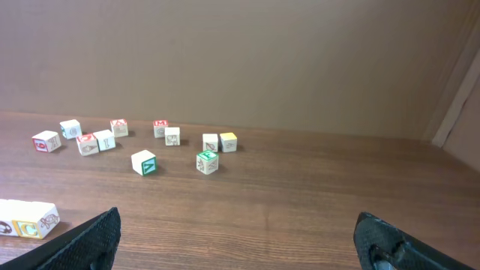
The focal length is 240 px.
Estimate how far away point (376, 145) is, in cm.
60.1
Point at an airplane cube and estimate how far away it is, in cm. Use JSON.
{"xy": [46, 139], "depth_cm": 45.2}
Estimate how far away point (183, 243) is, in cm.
30.3
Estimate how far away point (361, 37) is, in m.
0.540
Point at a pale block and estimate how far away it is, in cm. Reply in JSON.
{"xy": [106, 138], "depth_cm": 47.6}
